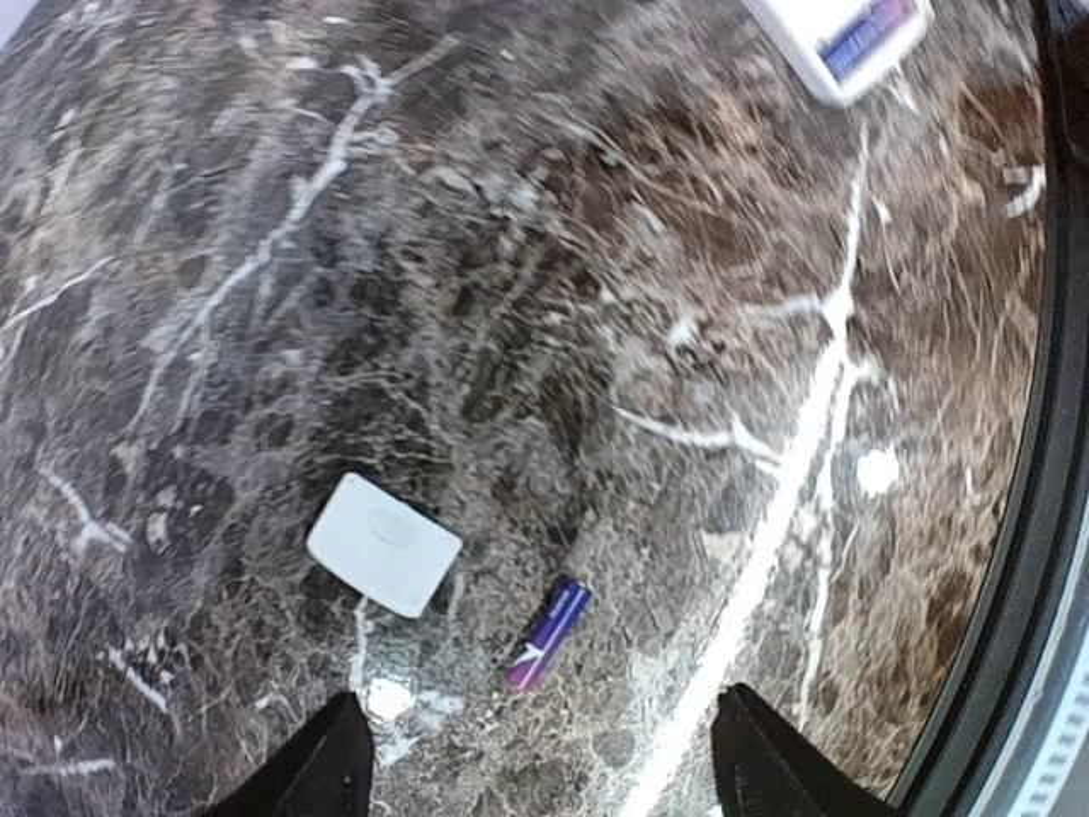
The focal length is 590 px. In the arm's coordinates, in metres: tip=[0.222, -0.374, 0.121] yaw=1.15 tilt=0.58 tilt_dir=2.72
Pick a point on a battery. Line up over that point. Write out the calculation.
Battery: pixel (553, 628)
Spot straight below the gripper: (543, 617)
Offset right in the image ~ 0.004 m
Offset up in the image ~ -0.004 m
Image right, in the arm's axes = (cos(yaw), sin(yaw)) = (cos(1.15), sin(1.15)) = (0.408, 0.913)
Image up, in the arm's axes = (-sin(yaw), cos(yaw)) = (-0.913, 0.408)
Move = offset right * image right + offset up * image up = 0.004 * (0.408, 0.913) + (-0.004) * (-0.913, 0.408) = (0.005, 0.002) m
Target = tip + move = (0.222, -0.374) + (0.005, 0.002) = (0.227, -0.372) m
Distance to move = sqrt(0.005**2 + 0.002**2) = 0.005 m
Lined up before the move (within 0.02 m)? 0.005 < 0.02, so yes
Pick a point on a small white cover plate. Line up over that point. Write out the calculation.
Small white cover plate: pixel (368, 537)
Spot straight below the gripper: (543, 617)
Offset right in the image ~ -0.061 m
Offset up in the image ~ 0.029 m
Image right, in the arm's axes = (cos(yaw), sin(yaw)) = (cos(1.15), sin(1.15)) = (0.408, 0.913)
Image up, in the arm's axes = (-sin(yaw), cos(yaw)) = (-0.913, 0.408)
Move = offset right * image right + offset up * image up = -0.061 * (0.408, 0.913) + 0.029 * (-0.913, 0.408) = (-0.051, -0.044) m
Target = tip + move = (0.222, -0.374) + (-0.051, -0.044) = (0.171, -0.418) m
Distance to move = sqrt((-0.051)**2 + (-0.044)**2) = 0.067 m
Lined up before the move (within 0.02 m)? 0.067 >= 0.02, so no
